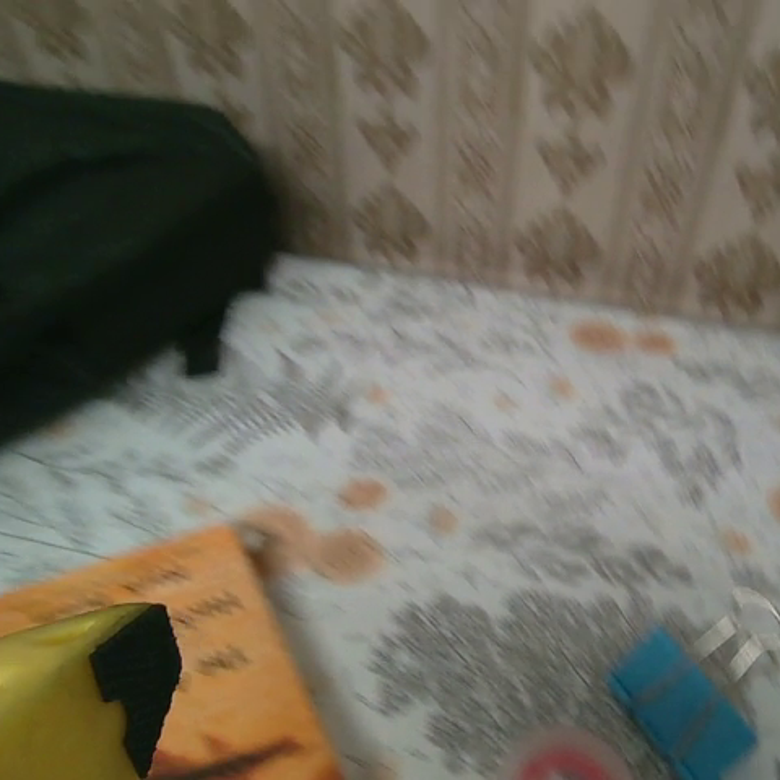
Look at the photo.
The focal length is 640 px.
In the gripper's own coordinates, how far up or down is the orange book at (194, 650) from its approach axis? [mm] down 119 mm
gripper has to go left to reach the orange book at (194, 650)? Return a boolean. true
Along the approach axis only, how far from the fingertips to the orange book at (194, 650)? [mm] 106 mm
